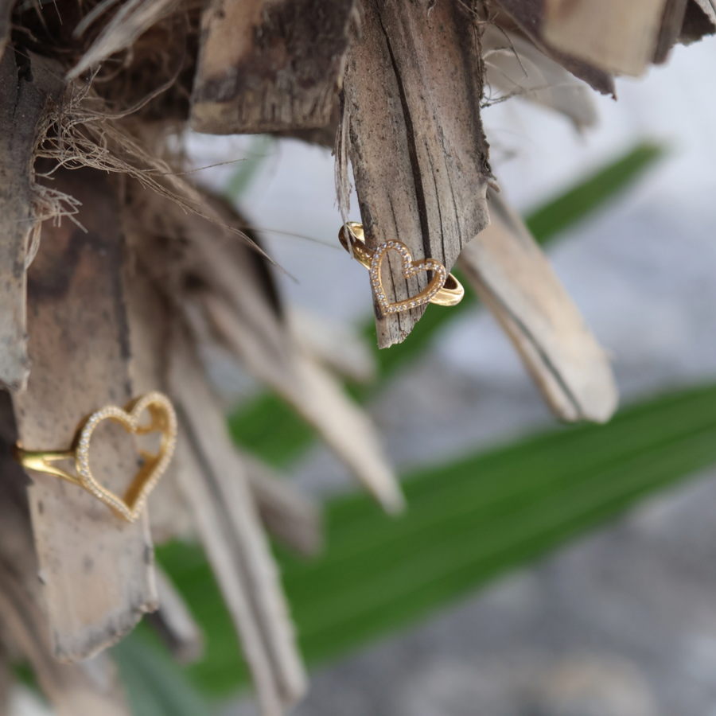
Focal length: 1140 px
Give me the direct distance from the dried palm bark at (539, 318) to the gold jewelry at (130, 426).
[a] 6.6 cm
[b] 9.5 cm
[a] 6.6 cm
Ignore everything else; how wide is the gold jewelry at (130, 426)?
2.2 cm
Estimate depth: the gold jewelry at (130, 426).
[a] 17.1 cm
[b] 12.1 cm
[c] 6.1 cm
[d] 8.6 cm
[a] 17.1 cm
